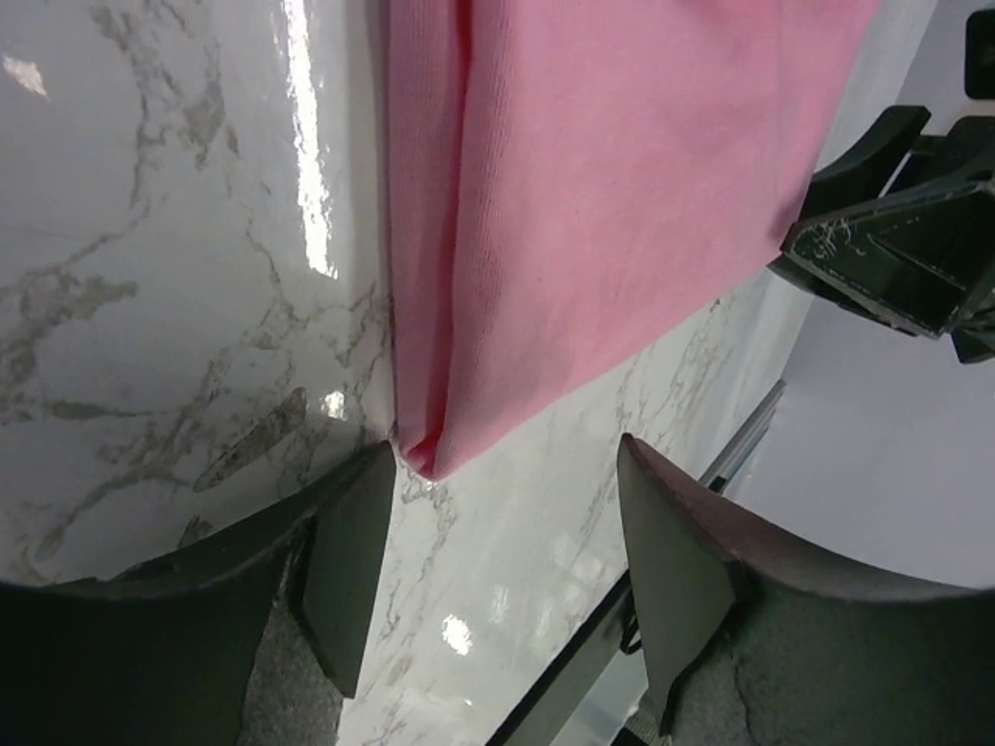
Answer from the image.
Query: So how far away from us is the pink cloth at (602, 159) in this picture?
[A] 94 mm [B] 135 mm
Result: [B] 135 mm
Query: what sideways move puts the gripper in line with the pink cloth?
[A] left 23 mm [B] right 23 mm
Result: [B] right 23 mm
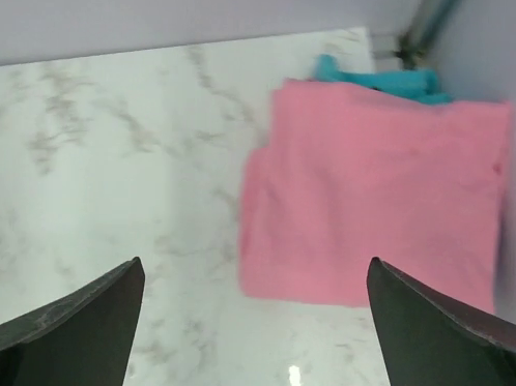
Query: So how far away from us is the pink cloth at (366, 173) in this picture?
[A] 80 mm [B] 169 mm [C] 358 mm [D] 758 mm
Result: [C] 358 mm
Query: what sideways move puts the gripper in line with the pink cloth?
[A] left 98 mm [B] right 98 mm
Result: [B] right 98 mm
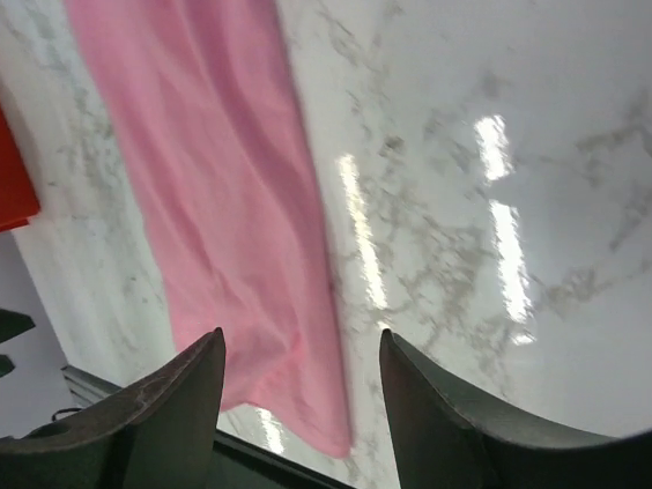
Query: So how far away from us is the pink cloth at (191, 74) in this picture?
[A] 275 mm [B] 420 mm
Result: [A] 275 mm
Query: what sideways move puts the gripper in line with the pink cloth?
[A] right 67 mm [B] left 67 mm
Result: [B] left 67 mm
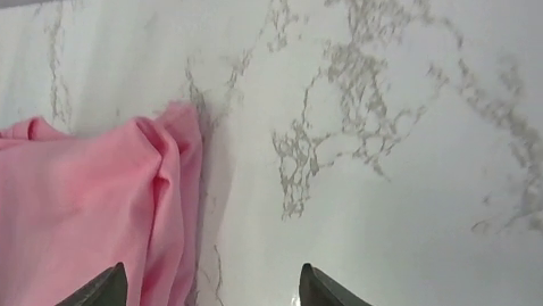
Query: So how far away from us is the pink cloth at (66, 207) in this picture?
[A] 177 mm [B] 294 mm
Result: [B] 294 mm
Query: what sideways move puts the gripper in line with the pink cloth?
[A] left 97 mm [B] right 97 mm
Result: [A] left 97 mm
